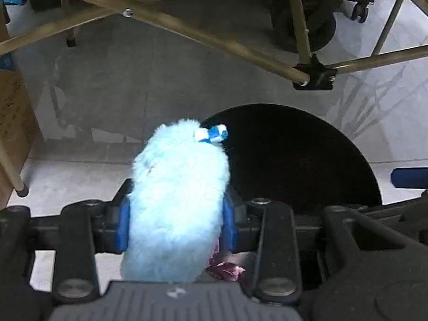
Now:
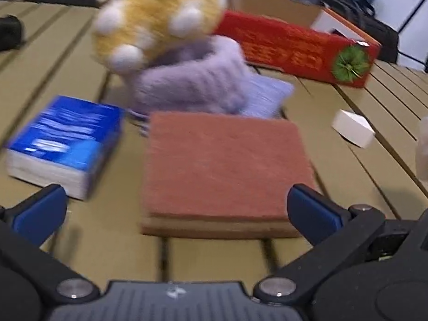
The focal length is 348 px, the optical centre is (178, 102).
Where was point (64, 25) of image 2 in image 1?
out of view
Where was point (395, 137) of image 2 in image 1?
out of view
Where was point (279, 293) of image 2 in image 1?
on the gripper
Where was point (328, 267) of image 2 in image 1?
on the gripper
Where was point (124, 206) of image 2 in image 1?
out of view
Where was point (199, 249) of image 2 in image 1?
out of view
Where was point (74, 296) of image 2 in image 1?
on the gripper
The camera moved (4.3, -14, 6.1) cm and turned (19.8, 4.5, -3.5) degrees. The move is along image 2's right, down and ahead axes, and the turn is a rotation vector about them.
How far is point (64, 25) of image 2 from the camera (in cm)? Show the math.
Match in image 1: out of view, so can't triangulate
Estimated depth ≈ 49.8 cm
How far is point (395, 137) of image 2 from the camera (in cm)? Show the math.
Match in image 1: out of view, so can't triangulate
Estimated depth ≈ 34.5 cm
